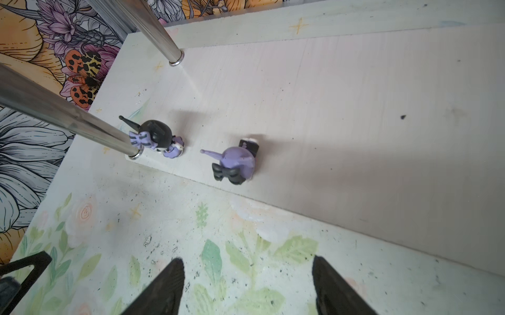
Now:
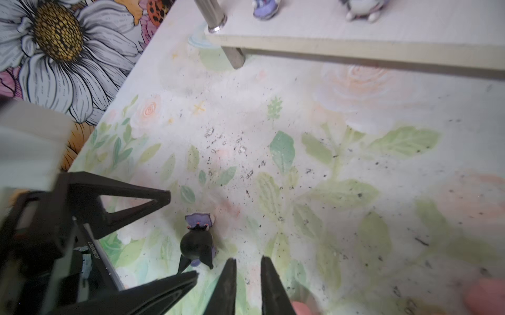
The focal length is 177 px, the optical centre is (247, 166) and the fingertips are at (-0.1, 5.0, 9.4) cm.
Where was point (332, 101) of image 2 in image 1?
[245, 210]
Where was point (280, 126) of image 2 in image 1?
[208, 234]
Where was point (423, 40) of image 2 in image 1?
[282, 192]
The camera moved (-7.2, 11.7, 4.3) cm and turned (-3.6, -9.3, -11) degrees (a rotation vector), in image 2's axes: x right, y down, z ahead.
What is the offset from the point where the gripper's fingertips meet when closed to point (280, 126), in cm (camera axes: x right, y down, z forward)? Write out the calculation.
Same point in image 1: (208, 234)
Lens distortion: small, but non-square pixels can throw off triangulation
Depth ≈ 22.8 cm
Right of the camera ≈ 4.2 cm
Down from the camera ≈ -4.8 cm
Offset = (right, down, depth) - fingertips = (4.2, -4.8, 22.8) - (-0.1, 5.0, 9.4) = (4.3, -9.8, 13.4) cm
If I closed now, would that point be between the fingertips? no
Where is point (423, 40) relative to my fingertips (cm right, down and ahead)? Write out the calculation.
Same point in image 1: (282, 192)
Lens distortion: small
With the camera's turn undone = (282, 192) rotated by (3.6, 9.3, 11) degrees = (308, 191)
Shift in y = 191 - 40 = 151 px
Pixels from centre = 191 - 166 = 25 px
Depth = (focal length * move down - pixels from centre * move ahead) / shift = (177 * 11.7 - 25 * 4.3) / 151 = (2070.9 - 107.5) / 151 = 1963.4 / 151 = 13.0 cm
Right of the camera ≈ 12.9 cm
Down from the camera ≈ -8.7 cm
Offset = (right, down, depth) - fingertips = (12.9, -8.7, 13.0) - (-0.1, 5.0, 9.4) = (13.0, -13.7, 3.6) cm
If I closed now, would that point be between the fingertips? no
